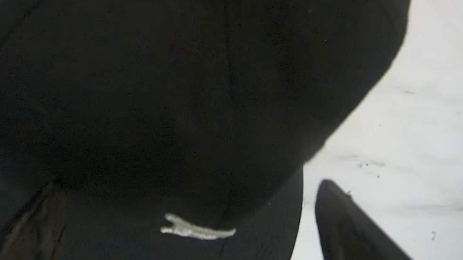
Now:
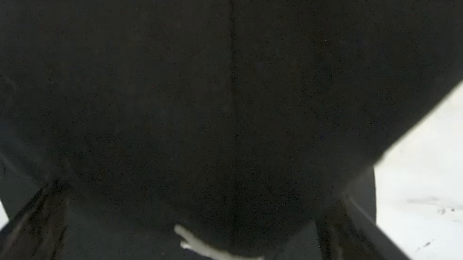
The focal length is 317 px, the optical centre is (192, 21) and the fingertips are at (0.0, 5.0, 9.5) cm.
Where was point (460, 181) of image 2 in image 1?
[373, 142]
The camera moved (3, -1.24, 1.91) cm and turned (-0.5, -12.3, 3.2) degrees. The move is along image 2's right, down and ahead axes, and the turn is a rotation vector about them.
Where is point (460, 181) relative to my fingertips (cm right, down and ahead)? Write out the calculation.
In image 1: (373, 142)
Lens distortion: small
Without the rotation = (373, 142) rotated by (0.5, 12.3, -3.2) degrees = (485, 145)
Parallax in y = 145 - 181 = -36 px
Pixels from centre = 145 - 21 = 124 px
Depth = (focal length * move down - pixels from centre * move ahead) / parallax = (317 * (-1.24) - 124 * 1.91) / (-36) = (-393.08 - 236.84) / (-36) = -629.92 / (-36) = 17.5 cm
Right of the camera ≈ 14.9 cm
Down from the camera ≈ 8.3 cm
Offset = (right, down, depth) - fingertips = (14.9, 8.3, 17.5) - (0.0, 5.0, 9.5) = (14.9, 3.3, 8.0) cm
Between the fingers? no
